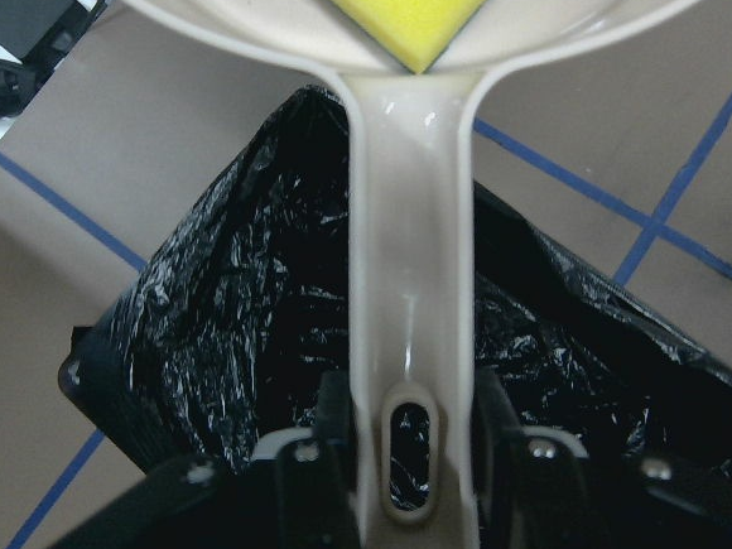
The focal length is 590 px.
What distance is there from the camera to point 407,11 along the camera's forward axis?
0.565ft

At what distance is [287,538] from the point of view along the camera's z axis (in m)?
0.080

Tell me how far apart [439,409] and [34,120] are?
479 mm

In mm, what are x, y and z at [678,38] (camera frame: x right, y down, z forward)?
(239, -180, 444)

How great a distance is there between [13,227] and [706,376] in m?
0.489

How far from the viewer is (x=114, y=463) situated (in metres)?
0.420

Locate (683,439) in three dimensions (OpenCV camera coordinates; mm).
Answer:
(160, 83, 297)

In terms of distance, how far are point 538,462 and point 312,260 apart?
267 mm

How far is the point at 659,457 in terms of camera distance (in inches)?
4.42

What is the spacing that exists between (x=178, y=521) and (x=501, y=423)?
68 millimetres

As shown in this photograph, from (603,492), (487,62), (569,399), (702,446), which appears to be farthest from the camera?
(569,399)

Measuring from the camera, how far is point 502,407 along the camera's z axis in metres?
0.136

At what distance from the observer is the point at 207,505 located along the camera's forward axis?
0.102 m

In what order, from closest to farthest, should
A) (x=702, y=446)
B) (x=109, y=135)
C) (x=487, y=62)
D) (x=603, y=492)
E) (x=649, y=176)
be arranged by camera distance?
(x=603, y=492) < (x=487, y=62) < (x=702, y=446) < (x=649, y=176) < (x=109, y=135)

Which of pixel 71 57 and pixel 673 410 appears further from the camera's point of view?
pixel 71 57

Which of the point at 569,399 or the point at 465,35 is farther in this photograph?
the point at 569,399

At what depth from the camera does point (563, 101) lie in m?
0.443

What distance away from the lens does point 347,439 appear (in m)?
0.127

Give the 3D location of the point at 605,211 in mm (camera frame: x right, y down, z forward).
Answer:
(172, -45, 422)

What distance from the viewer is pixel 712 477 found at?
10.4 cm

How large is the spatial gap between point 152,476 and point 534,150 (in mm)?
391

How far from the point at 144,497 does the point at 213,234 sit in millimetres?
261

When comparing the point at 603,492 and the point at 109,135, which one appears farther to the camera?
the point at 109,135
